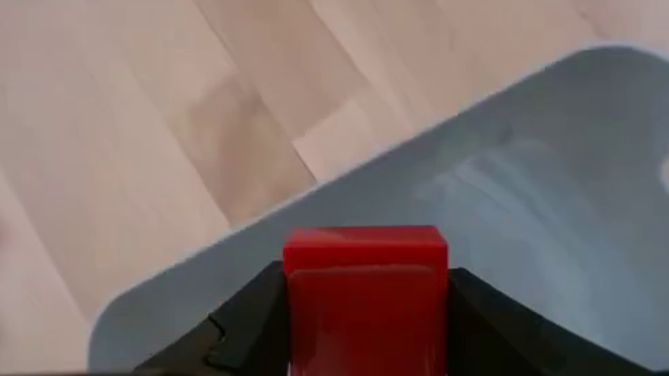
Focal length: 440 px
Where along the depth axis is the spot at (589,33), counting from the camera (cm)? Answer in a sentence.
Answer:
Looking through the camera, the spot at (589,33) is about 19.9 centimetres away.
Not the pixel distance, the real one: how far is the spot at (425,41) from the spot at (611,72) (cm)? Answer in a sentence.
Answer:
In the real scene, the spot at (425,41) and the spot at (611,72) are separated by 8.1 centimetres, point to point.
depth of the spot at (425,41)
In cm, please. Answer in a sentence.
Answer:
In this image, the depth of the spot at (425,41) is roughly 21.0 centimetres.
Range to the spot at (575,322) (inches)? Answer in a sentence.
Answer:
The camera sees the spot at (575,322) at a depth of 7.3 inches.
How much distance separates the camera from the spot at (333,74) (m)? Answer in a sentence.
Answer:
Relative to the camera, the spot at (333,74) sits at a depth of 0.214 metres.
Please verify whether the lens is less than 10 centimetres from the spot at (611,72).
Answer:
nope
